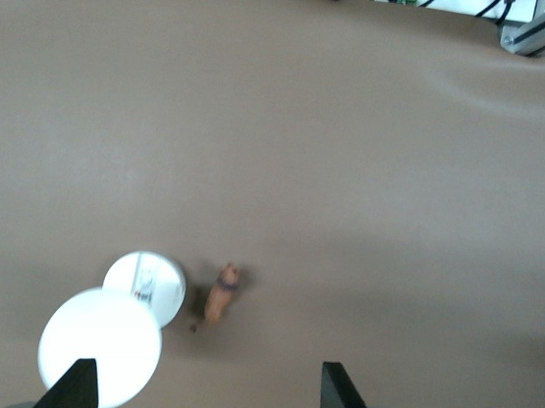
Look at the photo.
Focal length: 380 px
I'd like to know the width of the lion statue. Answer in cm.

approximately 3.3 cm

For this image, determine the depth of the lion statue. Answer in cm.

approximately 52.8 cm

